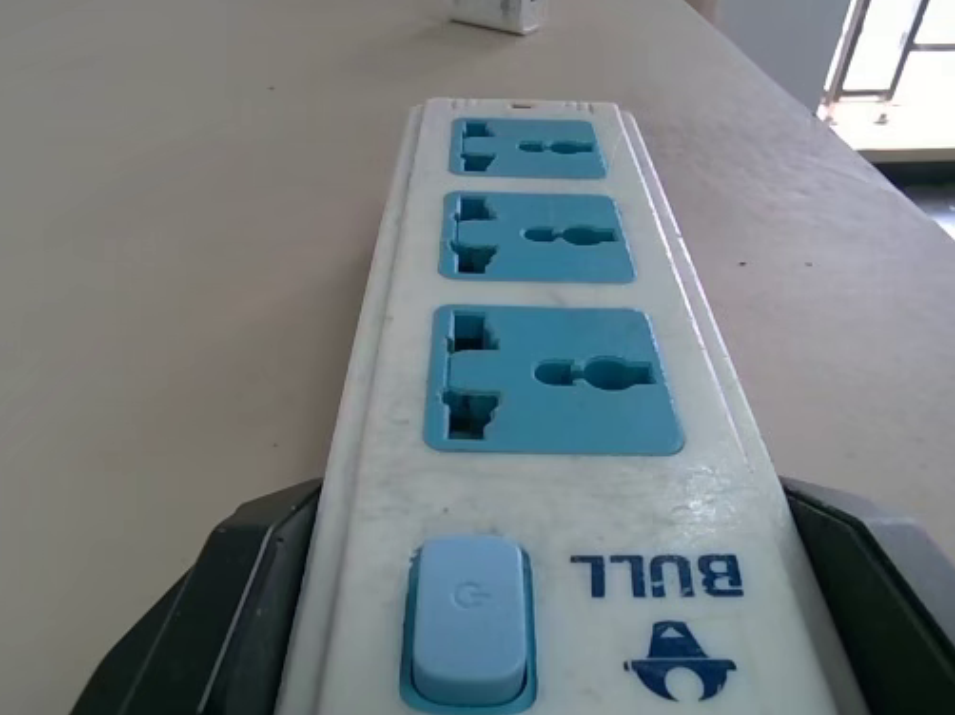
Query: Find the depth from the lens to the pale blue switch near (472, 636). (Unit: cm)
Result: about 7.1 cm
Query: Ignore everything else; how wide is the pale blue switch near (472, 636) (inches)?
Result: about 0.4 in
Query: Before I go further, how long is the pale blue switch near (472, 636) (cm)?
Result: about 1.7 cm
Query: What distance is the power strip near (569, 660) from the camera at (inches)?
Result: about 2.9 in
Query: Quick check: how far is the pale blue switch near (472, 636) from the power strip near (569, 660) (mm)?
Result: about 10 mm
